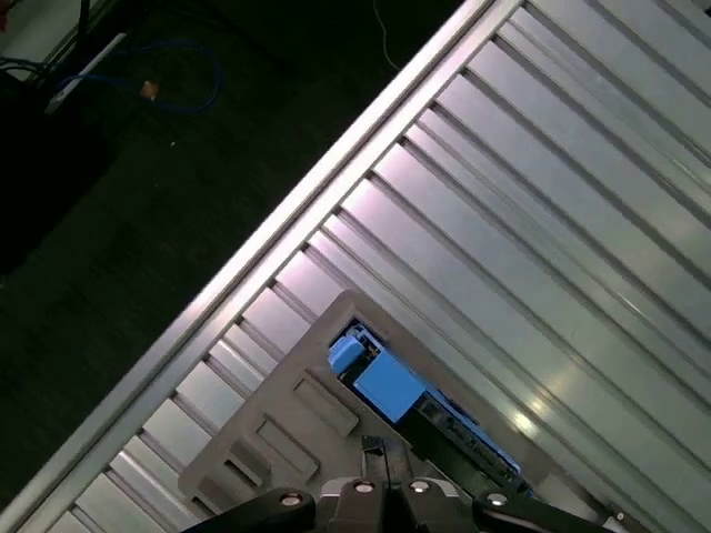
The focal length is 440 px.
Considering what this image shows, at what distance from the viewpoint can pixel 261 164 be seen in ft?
3.83

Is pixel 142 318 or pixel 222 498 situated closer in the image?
pixel 222 498

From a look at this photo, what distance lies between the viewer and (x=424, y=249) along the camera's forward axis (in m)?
0.36

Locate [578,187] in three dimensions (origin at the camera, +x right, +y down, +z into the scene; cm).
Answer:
(18.5, -7.1, 36.2)

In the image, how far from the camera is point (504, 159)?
0.36 meters

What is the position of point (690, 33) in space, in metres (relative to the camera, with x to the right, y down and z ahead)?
(0.279, -0.199, 0.364)

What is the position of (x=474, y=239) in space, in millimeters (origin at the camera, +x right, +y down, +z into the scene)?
(97, -27, 360)

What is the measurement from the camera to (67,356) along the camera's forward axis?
1.14m

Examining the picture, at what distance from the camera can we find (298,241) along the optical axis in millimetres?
357

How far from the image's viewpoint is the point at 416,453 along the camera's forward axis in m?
0.20

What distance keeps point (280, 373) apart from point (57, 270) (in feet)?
3.58

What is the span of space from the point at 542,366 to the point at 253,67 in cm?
113.1

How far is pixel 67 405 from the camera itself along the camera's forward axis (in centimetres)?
113.4

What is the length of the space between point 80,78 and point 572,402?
1112 mm

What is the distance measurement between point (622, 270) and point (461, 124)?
0.18 metres

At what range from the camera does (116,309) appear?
3.761 feet

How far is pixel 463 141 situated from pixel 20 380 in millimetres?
1299

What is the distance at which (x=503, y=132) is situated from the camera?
0.36 m

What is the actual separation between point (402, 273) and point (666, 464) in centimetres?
26.4

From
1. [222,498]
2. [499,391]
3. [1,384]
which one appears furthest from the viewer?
[1,384]

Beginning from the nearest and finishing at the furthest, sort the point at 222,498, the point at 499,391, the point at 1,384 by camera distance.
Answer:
the point at 222,498 → the point at 499,391 → the point at 1,384

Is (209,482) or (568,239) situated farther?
(568,239)

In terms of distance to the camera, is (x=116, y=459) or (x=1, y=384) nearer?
(x=116, y=459)
